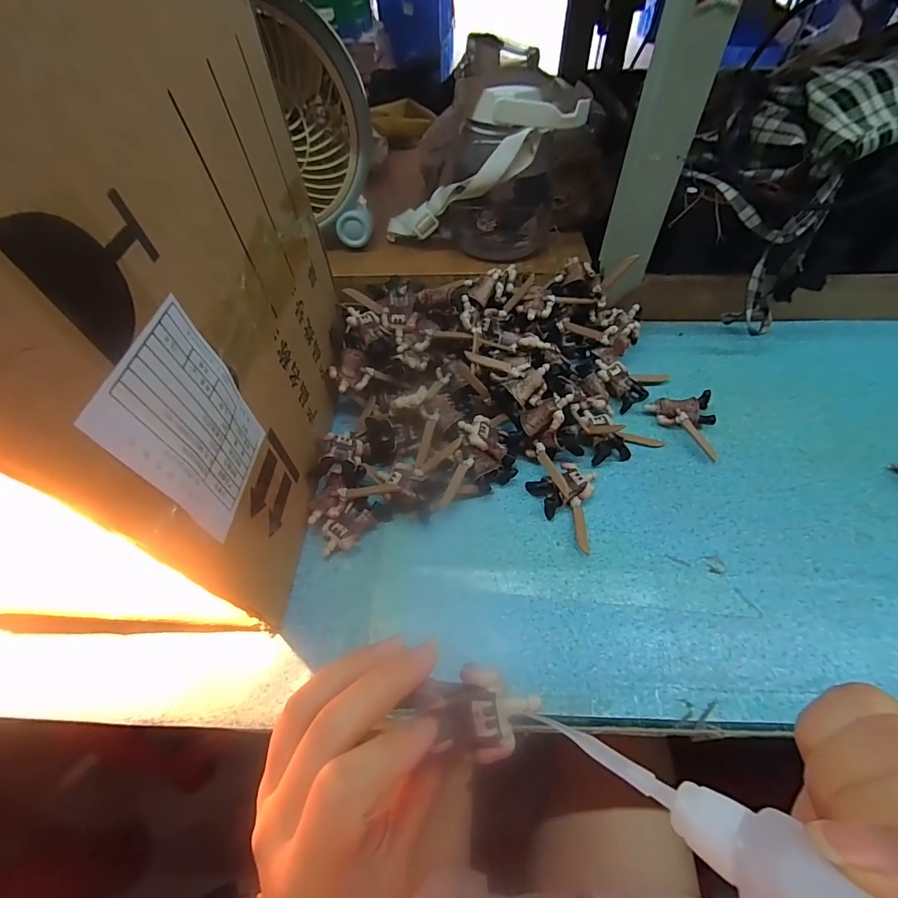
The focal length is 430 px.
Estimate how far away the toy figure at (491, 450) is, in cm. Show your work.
Edges: (479, 415), (499, 485)
True size ≈ 6.6 cm
Apparent size = √((499 − 479)² + (485 − 415)²) = 73 px
Distance from the camera = focal length × true size / apparent size = 430 × 6.6 / 73 = 38.9 cm
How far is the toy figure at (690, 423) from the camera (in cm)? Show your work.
Edges: (709, 389), (710, 460)
True size ≈ 6.8 cm
Apparent size = √((710 − 709)² + (460 − 389)²) = 71 px
Distance from the camera = focal length × true size / apparent size = 430 × 6.8 / 71 = 41.2 cm
